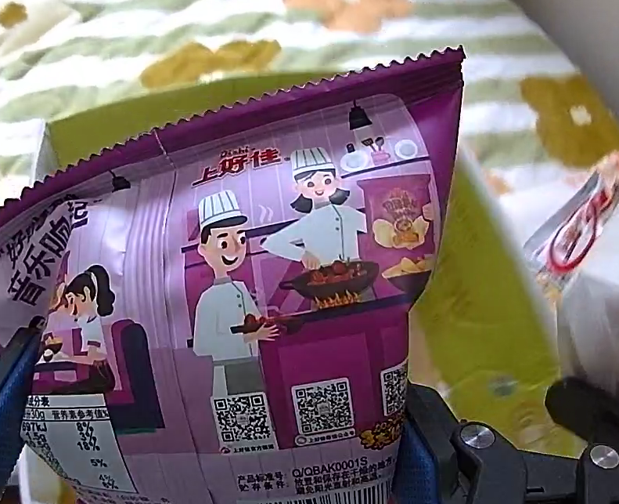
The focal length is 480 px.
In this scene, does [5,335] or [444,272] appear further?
[444,272]

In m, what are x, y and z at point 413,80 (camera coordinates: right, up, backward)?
(0.022, 0.034, -0.093)

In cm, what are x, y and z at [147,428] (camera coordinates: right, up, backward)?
(-3.1, -3.7, -9.0)

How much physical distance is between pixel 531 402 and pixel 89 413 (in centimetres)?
26.7

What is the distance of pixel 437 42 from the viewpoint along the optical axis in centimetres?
95.2

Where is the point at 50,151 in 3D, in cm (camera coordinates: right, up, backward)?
(-15.9, 6.2, -26.3)

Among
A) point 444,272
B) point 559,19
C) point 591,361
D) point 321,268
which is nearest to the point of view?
point 321,268

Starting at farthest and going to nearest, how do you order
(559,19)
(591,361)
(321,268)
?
1. (559,19)
2. (591,361)
3. (321,268)

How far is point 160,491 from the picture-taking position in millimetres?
95

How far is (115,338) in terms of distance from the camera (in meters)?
0.089

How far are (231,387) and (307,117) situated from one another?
55 millimetres

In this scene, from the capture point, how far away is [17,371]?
0.290ft

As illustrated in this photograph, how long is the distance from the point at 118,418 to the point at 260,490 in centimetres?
3.4

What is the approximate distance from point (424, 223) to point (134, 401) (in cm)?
6.6

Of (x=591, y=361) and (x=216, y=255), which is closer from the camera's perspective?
(x=216, y=255)

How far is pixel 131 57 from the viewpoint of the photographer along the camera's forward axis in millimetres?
796

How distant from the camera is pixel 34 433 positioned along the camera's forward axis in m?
0.091

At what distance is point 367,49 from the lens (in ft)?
2.979

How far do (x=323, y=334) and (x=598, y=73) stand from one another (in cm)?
133.8

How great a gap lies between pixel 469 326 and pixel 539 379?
74 mm

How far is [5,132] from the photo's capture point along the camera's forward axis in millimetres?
668

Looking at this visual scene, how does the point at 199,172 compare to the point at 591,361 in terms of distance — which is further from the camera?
the point at 591,361

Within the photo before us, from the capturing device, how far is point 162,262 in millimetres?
90
